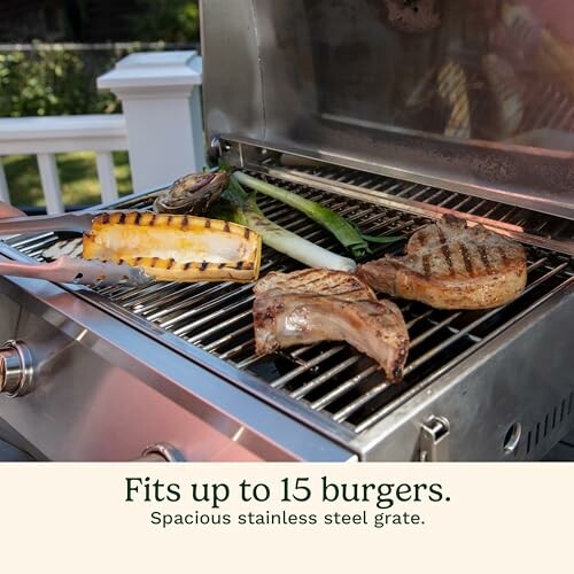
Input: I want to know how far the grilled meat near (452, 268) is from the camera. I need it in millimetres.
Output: 1121
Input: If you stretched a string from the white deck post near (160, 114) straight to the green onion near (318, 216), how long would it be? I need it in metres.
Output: 0.610
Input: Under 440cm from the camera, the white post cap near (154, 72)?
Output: yes
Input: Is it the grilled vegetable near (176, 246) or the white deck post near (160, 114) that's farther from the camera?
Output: white deck post
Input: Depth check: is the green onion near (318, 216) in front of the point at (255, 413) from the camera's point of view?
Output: no
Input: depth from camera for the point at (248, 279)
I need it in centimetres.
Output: 116.3
